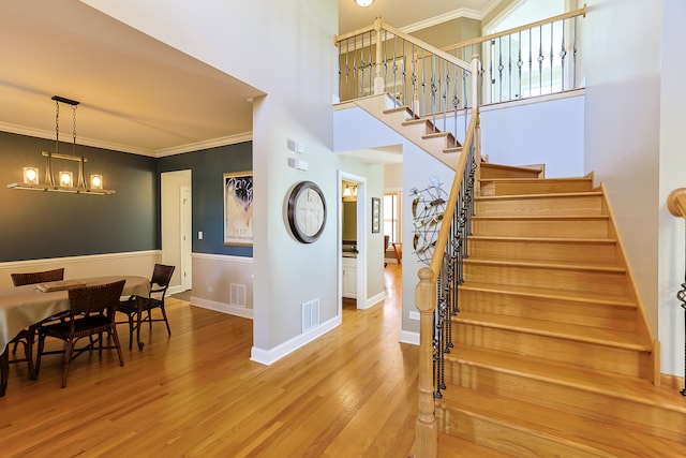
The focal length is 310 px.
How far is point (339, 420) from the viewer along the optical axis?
7.27 feet

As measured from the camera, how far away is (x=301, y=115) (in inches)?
140

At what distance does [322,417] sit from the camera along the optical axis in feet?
7.39

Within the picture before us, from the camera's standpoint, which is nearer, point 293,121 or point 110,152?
point 293,121

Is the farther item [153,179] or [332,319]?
[153,179]

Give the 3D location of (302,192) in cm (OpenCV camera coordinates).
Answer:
(-45, -41, 350)

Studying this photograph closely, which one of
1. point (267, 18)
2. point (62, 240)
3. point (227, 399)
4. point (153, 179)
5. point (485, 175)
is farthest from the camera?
point (153, 179)

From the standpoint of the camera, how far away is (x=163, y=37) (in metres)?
2.15

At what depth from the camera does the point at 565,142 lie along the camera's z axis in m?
3.78

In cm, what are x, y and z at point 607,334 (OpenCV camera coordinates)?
(163, 65, 192)

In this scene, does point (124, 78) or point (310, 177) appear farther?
point (310, 177)

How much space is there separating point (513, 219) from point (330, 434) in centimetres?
229

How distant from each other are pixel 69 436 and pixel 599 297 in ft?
11.9

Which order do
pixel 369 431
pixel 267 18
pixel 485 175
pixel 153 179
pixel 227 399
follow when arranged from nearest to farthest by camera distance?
pixel 369 431
pixel 227 399
pixel 267 18
pixel 485 175
pixel 153 179

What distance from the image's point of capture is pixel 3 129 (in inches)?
156

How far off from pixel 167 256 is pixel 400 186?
6.65 metres

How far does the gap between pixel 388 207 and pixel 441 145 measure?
7.34 metres

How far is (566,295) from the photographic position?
2.14 m

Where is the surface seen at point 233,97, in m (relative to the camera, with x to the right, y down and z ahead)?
(-1.10, -1.32, 3.12)

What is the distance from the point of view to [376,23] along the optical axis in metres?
3.68

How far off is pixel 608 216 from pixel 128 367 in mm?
4472

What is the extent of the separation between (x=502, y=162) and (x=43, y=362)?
5.71 m

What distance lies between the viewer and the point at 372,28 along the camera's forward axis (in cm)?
371
